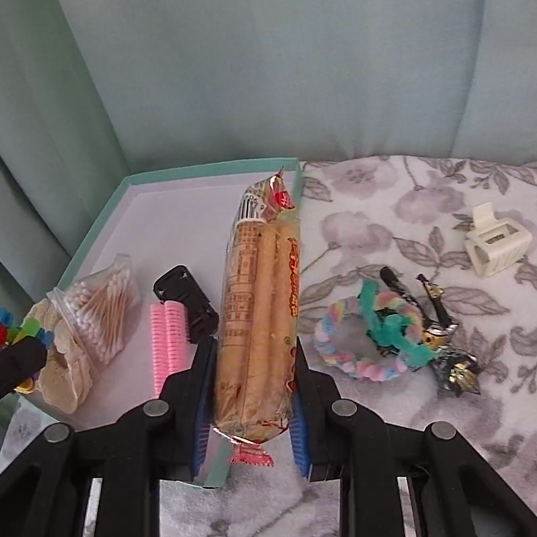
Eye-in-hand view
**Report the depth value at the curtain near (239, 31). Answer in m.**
Around 0.24 m.

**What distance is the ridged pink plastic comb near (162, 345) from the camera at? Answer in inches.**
Around 9 in.

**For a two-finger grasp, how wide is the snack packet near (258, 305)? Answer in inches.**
Around 1 in.

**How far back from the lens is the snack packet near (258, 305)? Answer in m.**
Around 0.10 m.

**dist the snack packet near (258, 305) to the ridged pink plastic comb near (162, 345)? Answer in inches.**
Around 6 in.

